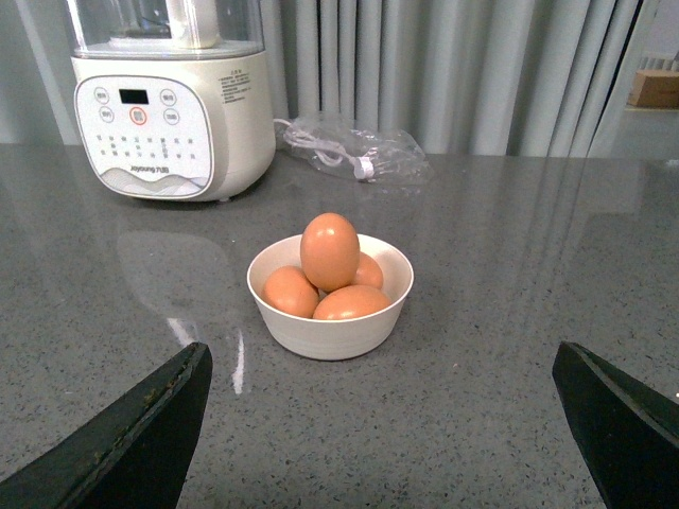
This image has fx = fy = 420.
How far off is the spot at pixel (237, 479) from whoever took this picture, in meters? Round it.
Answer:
About 0.22 m.
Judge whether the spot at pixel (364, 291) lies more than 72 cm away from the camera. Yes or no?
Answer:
No.
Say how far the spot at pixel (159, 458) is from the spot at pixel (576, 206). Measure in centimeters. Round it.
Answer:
About 57 cm.
